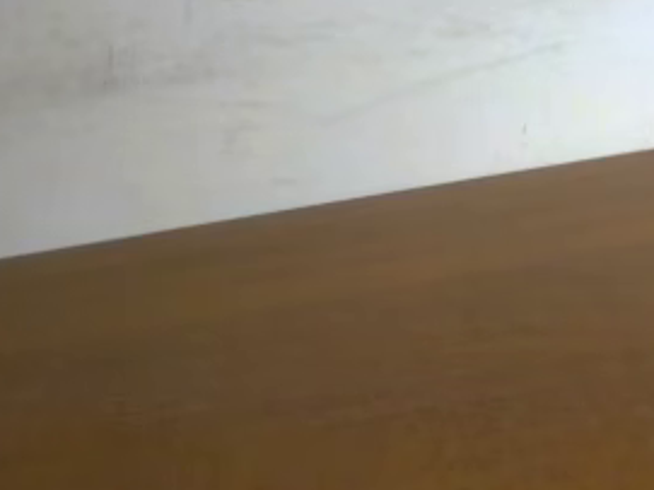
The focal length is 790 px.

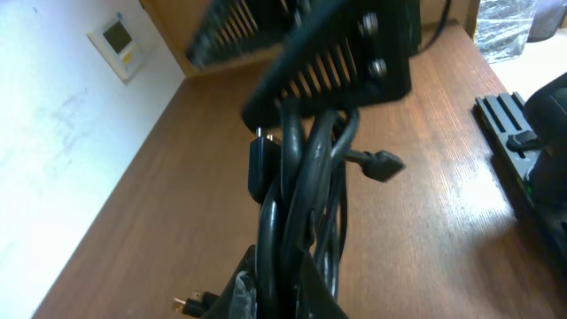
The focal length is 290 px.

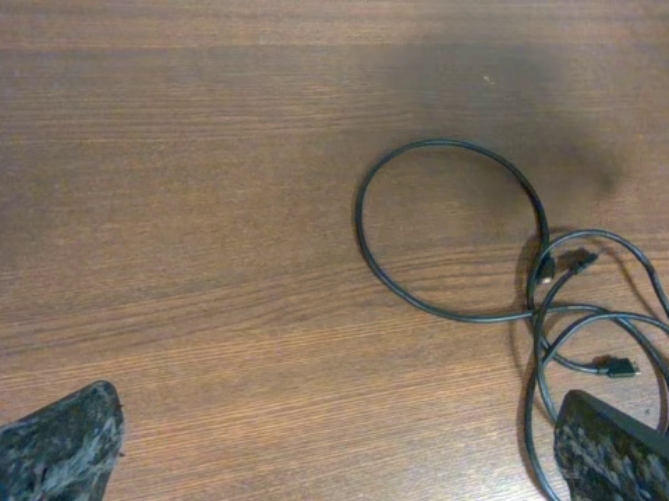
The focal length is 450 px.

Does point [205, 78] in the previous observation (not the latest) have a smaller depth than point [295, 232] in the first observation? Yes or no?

no

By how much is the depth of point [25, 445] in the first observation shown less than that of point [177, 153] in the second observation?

248 mm

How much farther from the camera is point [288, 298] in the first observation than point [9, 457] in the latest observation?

449 mm

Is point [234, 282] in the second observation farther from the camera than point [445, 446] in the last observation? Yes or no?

no

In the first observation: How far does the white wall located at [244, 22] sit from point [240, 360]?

257 mm

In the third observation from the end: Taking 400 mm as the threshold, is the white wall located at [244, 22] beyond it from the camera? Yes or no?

yes

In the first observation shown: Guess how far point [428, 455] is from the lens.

355 mm

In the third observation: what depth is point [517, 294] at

388 mm

